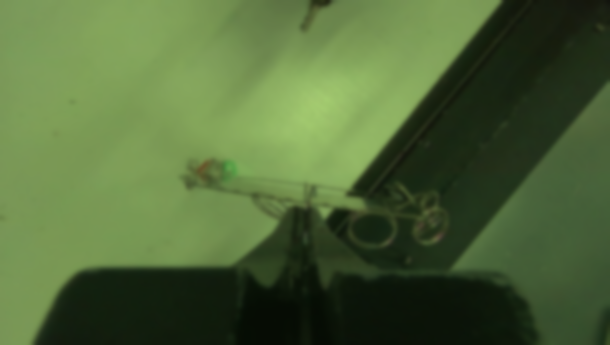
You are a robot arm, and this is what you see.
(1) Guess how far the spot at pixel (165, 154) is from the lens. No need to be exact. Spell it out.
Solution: Thirty-two centimetres.
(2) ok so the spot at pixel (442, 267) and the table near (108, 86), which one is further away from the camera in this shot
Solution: The spot at pixel (442, 267).
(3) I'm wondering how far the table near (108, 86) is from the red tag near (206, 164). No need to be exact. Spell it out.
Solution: Twelve centimetres.
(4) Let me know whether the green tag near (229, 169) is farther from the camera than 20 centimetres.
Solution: Yes.
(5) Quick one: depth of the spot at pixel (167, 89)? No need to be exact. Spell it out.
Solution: Thirty-one centimetres.
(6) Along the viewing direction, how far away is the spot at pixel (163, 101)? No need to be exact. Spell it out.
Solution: Thirty-one centimetres.
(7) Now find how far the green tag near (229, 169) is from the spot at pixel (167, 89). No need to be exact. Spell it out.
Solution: Ten centimetres.
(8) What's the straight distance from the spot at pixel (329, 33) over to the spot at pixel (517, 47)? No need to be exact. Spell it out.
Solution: Twenty-two centimetres.
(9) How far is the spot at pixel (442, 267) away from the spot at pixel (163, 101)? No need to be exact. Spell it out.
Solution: Thirty-five centimetres.
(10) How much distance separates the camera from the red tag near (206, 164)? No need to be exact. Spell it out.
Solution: Thirty-two centimetres.
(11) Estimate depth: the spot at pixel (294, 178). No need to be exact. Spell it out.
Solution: Thirty-three centimetres.
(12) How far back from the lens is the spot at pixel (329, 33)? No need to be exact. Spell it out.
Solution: Thirty-two centimetres.
